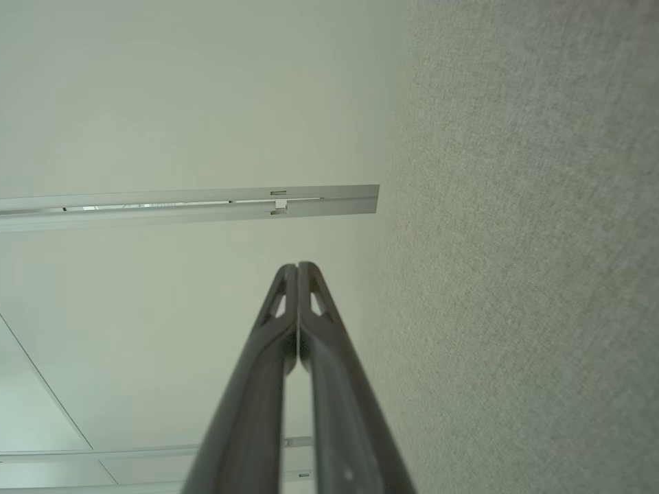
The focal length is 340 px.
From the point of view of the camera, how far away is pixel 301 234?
80.2 centimetres

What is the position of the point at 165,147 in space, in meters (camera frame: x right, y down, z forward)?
(-0.328, -0.201, 0.646)

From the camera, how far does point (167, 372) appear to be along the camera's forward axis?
99.3 centimetres

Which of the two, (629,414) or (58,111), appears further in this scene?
(58,111)

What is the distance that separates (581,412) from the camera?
15.3 cm

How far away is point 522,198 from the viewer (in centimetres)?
17.7

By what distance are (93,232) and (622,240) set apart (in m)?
0.867

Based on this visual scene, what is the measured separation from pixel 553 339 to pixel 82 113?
0.767 m

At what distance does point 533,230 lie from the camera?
0.171 meters

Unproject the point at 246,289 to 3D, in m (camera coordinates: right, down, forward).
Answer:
(-0.214, 0.111, 0.869)

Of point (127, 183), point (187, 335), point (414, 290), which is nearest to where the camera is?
point (414, 290)

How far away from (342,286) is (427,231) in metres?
0.649

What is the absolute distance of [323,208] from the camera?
0.772m

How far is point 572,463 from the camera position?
0.158 m

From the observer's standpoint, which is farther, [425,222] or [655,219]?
[425,222]

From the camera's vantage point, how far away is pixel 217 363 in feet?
3.307

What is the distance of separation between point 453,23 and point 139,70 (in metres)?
0.562

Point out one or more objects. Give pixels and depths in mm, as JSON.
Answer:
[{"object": "grey fabric", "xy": [568, 274], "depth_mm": 155}]
